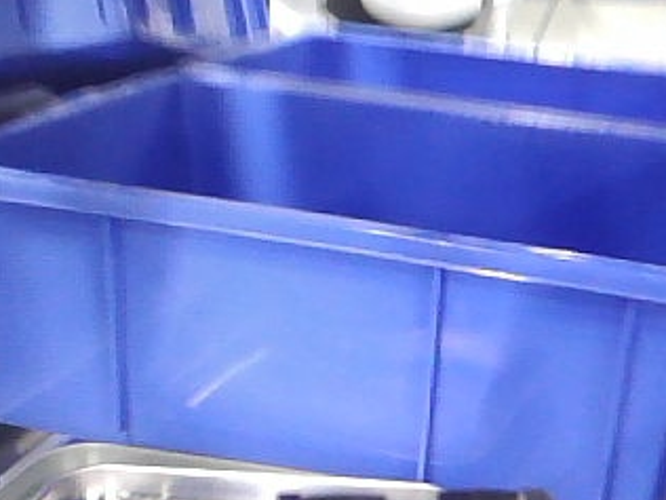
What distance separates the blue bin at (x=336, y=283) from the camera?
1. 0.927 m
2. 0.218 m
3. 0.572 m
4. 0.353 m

3. 0.572 m

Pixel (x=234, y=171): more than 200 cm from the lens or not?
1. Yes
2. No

2. No

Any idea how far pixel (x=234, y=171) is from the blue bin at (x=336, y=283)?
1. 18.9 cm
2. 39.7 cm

2. 39.7 cm

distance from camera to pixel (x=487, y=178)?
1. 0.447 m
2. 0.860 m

2. 0.860 m

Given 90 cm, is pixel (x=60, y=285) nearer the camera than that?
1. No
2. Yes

2. Yes

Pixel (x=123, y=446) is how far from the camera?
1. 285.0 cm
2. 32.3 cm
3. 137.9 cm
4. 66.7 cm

4. 66.7 cm

